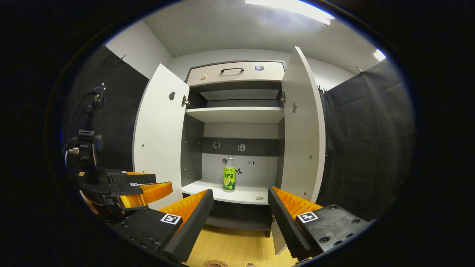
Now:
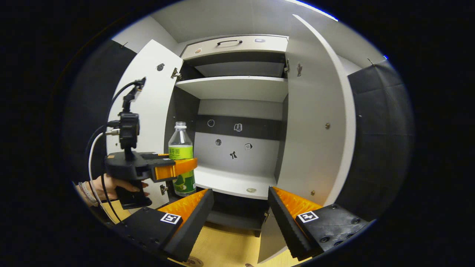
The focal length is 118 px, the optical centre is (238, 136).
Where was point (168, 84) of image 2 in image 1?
[180, 112]
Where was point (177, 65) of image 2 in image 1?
[185, 92]
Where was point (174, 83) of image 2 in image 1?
[184, 111]
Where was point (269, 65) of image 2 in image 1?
[267, 91]
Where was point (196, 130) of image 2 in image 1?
[203, 152]
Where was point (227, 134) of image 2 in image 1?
[231, 153]
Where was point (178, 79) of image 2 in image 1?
[187, 106]
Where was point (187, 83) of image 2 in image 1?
[196, 111]
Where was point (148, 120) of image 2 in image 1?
[167, 147]
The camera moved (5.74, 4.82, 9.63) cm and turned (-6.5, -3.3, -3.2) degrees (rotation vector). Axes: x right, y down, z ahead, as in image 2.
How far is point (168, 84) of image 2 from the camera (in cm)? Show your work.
Match in image 1: (180, 112)
Lens distortion: too large to triangulate
Depth ≈ 37.8 cm
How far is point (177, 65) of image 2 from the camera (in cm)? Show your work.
Match in image 1: (185, 92)
Lens distortion: too large to triangulate
Depth ≈ 38.4 cm
